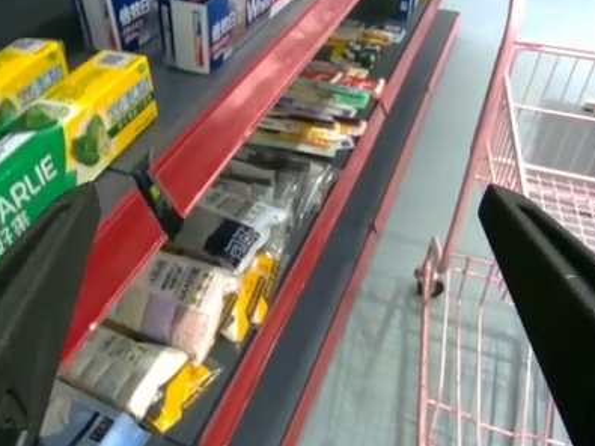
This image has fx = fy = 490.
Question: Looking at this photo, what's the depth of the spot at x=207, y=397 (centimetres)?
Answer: 63.1 cm

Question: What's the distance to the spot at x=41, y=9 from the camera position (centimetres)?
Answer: 52.6 cm

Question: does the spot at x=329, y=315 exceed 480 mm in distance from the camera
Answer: yes

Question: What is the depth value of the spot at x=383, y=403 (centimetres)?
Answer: 118.2 cm

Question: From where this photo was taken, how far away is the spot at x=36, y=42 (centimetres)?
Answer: 32.1 cm

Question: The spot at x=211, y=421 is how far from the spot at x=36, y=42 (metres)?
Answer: 0.474 m

